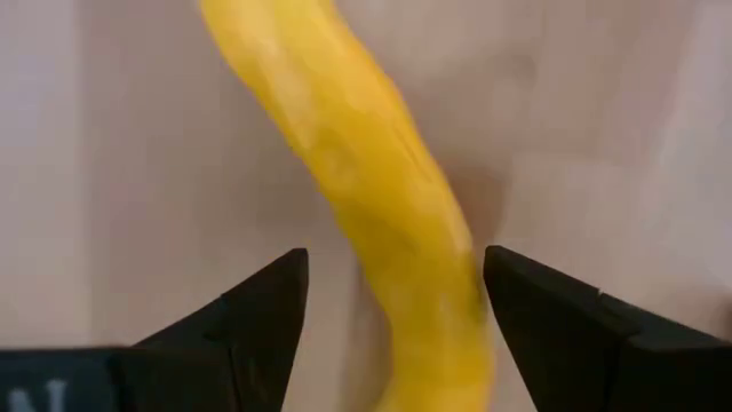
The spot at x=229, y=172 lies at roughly 5 inches from the camera.
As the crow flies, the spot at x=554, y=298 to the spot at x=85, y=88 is 5 inches.
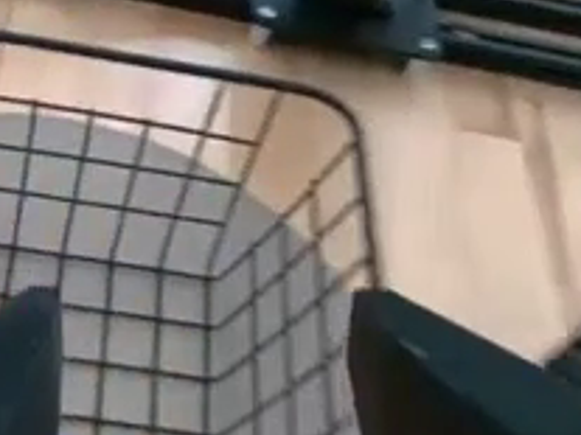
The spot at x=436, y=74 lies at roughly 25 inches from the camera.
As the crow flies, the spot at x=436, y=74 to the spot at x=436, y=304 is 7 inches.
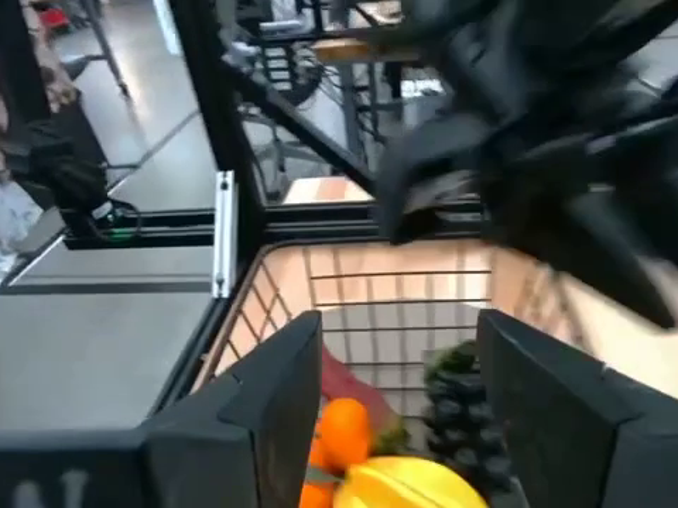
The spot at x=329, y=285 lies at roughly 21 inches from the camera.
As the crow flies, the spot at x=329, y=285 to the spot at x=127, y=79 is 173 inches.
